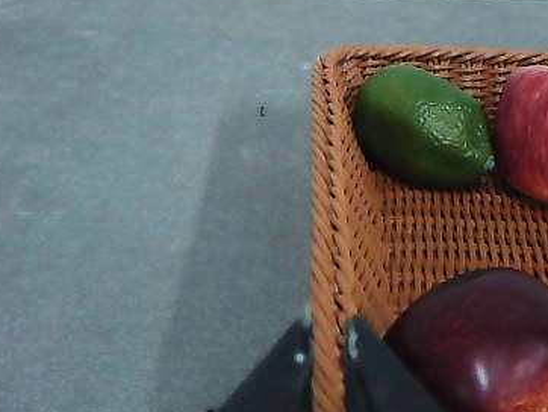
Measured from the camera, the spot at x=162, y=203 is 381mm away.
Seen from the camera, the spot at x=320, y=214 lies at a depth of 262mm.
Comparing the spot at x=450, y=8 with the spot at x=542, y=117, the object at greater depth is the spot at x=450, y=8.
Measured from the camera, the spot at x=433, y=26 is 621mm away.
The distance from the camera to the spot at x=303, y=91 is 501mm.
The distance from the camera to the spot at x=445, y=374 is 199mm.
